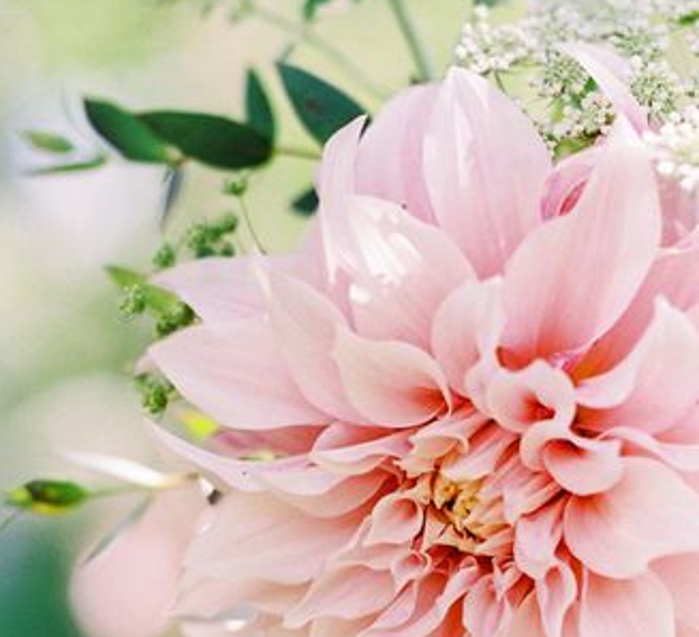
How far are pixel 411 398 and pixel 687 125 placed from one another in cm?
11

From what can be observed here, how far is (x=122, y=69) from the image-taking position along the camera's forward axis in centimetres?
333

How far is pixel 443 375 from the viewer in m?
0.53

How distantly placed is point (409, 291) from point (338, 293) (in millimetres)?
24

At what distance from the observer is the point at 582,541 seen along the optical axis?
0.51 meters

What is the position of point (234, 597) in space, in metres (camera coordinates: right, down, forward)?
(-0.03, 0.08, 0.56)

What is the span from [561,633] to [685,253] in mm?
114

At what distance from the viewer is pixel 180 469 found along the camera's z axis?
0.63 m

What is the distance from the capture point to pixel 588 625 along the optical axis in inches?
19.9

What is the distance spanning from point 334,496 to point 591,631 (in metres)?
0.09

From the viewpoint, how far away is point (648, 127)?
0.55 meters

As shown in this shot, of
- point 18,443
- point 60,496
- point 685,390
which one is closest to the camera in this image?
point 685,390

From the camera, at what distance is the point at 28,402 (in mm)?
5254

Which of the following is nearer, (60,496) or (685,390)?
(685,390)

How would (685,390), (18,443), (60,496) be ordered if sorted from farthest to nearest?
(18,443)
(60,496)
(685,390)

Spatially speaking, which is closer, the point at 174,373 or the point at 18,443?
the point at 174,373

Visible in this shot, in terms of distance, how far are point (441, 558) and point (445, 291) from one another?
0.08 meters

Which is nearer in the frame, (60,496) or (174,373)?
(174,373)

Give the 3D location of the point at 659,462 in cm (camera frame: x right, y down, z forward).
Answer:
(9, 4, 50)

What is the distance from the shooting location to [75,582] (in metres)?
4.56

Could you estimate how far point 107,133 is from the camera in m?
0.66

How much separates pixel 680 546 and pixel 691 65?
0.57ft

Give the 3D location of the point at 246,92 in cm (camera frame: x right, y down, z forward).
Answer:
(-4, -8, 68)
